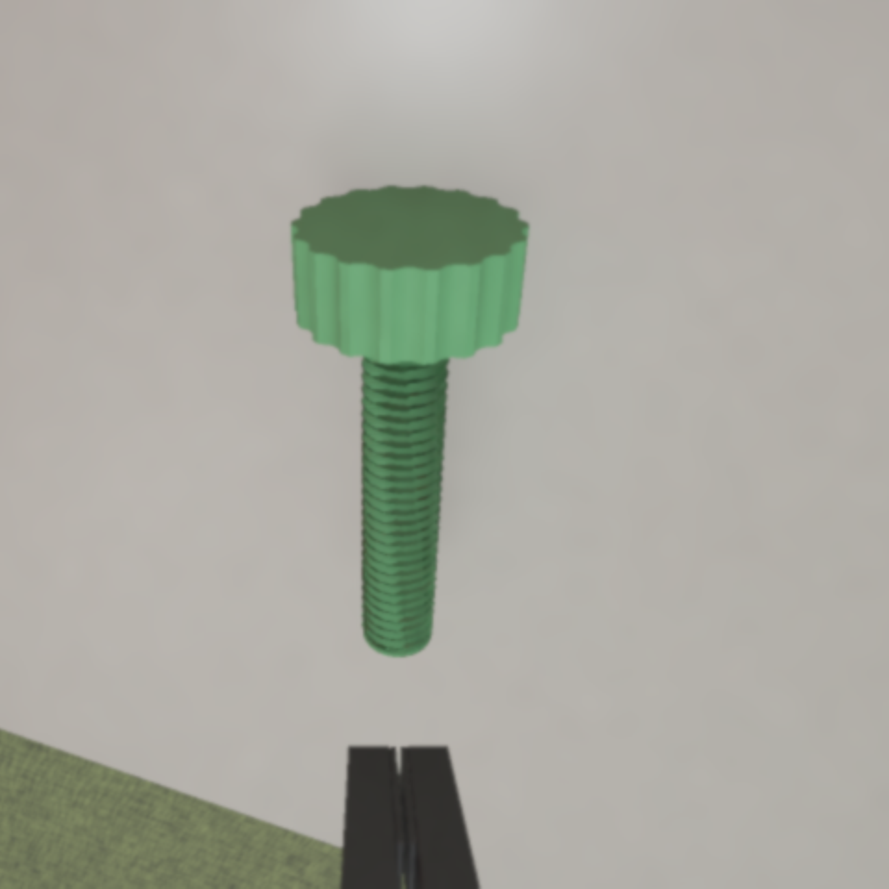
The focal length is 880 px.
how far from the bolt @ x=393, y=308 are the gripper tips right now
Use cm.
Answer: 8.3 centimetres
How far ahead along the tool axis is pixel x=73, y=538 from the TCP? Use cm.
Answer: 11.9 centimetres
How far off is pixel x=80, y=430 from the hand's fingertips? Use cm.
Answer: 13.9 centimetres
